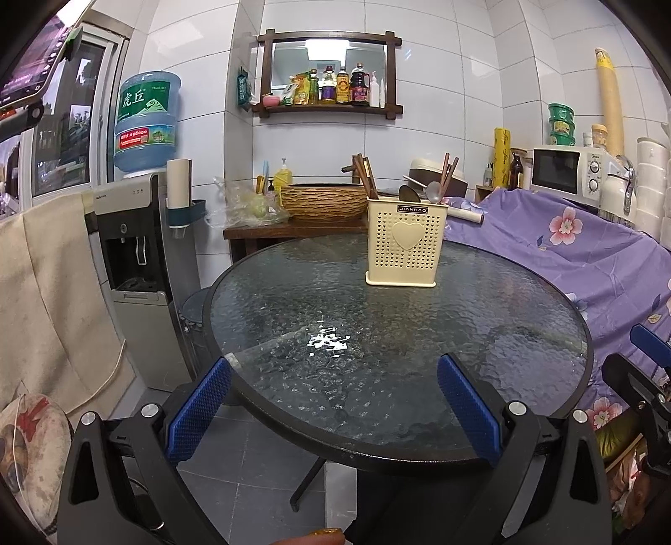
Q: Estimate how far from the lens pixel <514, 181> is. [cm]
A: 98.4 centimetres
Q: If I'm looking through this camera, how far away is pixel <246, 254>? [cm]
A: 98.2 centimetres
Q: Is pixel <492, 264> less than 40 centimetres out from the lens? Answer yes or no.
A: no
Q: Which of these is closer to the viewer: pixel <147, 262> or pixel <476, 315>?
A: pixel <476, 315>
